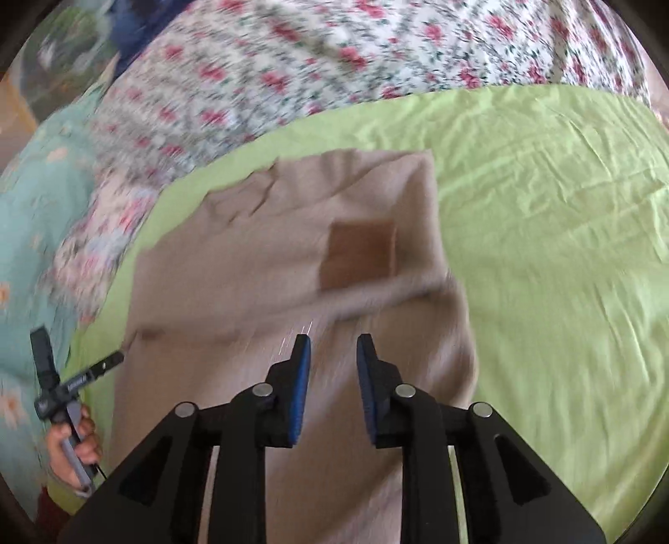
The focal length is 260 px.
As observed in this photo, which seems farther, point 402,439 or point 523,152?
point 523,152

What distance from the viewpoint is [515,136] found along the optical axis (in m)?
0.211

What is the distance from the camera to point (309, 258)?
23.9cm

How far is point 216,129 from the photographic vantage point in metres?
0.425

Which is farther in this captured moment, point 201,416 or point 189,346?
point 189,346

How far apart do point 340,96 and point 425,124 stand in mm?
173

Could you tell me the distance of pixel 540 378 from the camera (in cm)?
10.8

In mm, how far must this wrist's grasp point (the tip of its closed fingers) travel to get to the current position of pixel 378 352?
53

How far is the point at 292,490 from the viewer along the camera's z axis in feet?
0.437

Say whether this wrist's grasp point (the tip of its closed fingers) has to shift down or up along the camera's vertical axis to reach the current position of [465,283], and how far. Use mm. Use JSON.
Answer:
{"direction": "up", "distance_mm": 31}

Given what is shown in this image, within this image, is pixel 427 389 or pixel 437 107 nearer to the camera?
pixel 427 389

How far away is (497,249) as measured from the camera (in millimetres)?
176

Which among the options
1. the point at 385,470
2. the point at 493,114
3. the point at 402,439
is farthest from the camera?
the point at 493,114

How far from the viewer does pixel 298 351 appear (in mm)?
101

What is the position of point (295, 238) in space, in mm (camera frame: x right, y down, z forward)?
(-37, -40, 265)

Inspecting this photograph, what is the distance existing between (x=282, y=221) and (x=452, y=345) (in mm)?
215

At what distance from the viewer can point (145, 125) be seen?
0.384 metres

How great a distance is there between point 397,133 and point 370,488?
37.3 cm

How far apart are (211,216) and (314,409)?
30.1 centimetres

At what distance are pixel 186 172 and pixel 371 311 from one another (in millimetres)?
577

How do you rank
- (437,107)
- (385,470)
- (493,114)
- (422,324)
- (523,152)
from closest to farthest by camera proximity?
(385,470) < (422,324) < (523,152) < (493,114) < (437,107)

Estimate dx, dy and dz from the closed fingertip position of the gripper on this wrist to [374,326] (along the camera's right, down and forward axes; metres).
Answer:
(0.030, 0.000, 0.055)

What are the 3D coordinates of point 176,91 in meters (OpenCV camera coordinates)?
(-0.299, -0.357, 0.331)

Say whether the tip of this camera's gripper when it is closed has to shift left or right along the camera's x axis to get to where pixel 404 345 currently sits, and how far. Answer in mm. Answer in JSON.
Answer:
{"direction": "right", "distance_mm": 48}

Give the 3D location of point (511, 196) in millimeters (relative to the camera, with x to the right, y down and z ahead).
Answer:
(170, -75, 191)

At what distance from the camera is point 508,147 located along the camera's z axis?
21.1cm

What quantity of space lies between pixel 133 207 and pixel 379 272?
636 mm
